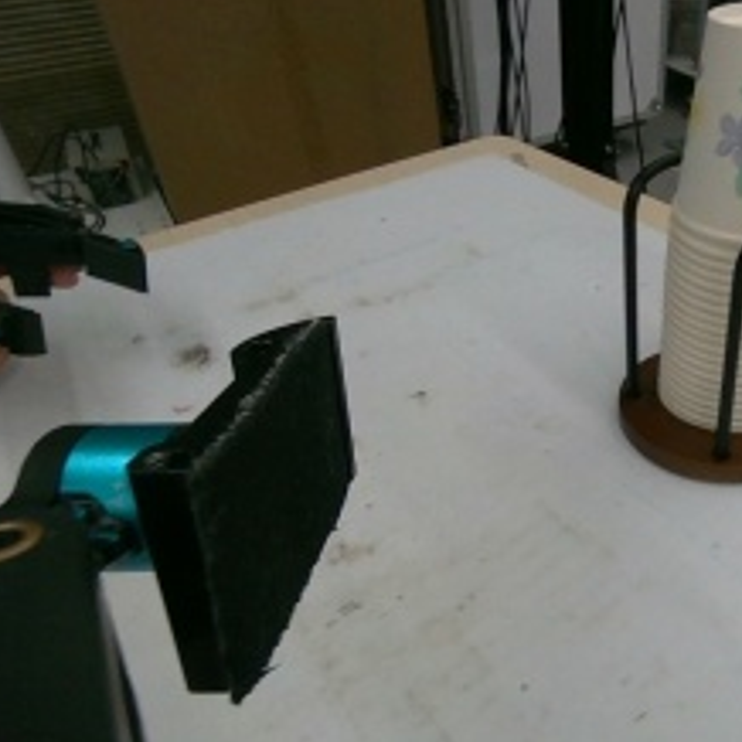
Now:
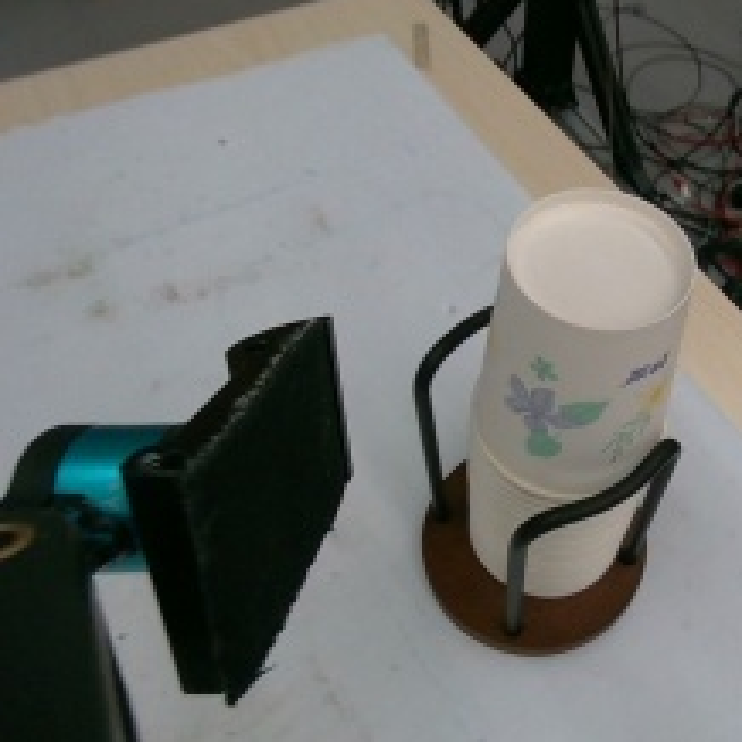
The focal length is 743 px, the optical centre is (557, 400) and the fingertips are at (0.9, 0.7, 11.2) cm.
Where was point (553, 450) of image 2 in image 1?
out of view
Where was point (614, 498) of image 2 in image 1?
out of view
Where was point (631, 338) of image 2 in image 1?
out of view
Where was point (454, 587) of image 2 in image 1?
[658, 434]
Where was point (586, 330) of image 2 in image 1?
out of view
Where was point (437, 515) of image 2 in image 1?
[630, 393]
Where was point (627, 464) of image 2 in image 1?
out of view
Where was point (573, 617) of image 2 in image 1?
out of view
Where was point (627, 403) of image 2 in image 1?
out of view
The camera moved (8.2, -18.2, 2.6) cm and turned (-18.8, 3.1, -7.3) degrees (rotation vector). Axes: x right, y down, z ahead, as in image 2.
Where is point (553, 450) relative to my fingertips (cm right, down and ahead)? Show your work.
Same point in image 1: out of view, so can't triangulate
Depth by eye ≈ 23.1 cm
Right of the camera = (x - centre x) × depth / focal length = (553 - 557) × 23.1 / 743 = -0.1 cm
Down from the camera = (y - centre y) × depth / focal length = (450 - 400) × 23.1 / 743 = 1.6 cm
From the fingertips = (right, down, depth) - fingertips = (-0.1, 1.6, 23.1) - (0.9, 0.7, 11.2) = (-1.0, 0.9, 11.9) cm
Between the fingers? no
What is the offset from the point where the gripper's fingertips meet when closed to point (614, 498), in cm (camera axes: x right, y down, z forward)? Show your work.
Same point in image 1: out of view, so can't triangulate
Depth by eye ≈ 23.5 cm
Right of the camera = (x - centre x) × depth / focal length = (614 - 557) × 23.5 / 743 = 1.8 cm
Down from the camera = (y - centre y) × depth / focal length = (498 - 400) × 23.5 / 743 = 3.1 cm
From the fingertips = (right, down, depth) - fingertips = (1.8, 3.1, 23.5) - (0.9, 0.7, 11.2) = (0.9, 2.4, 12.3) cm
Between the fingers? no
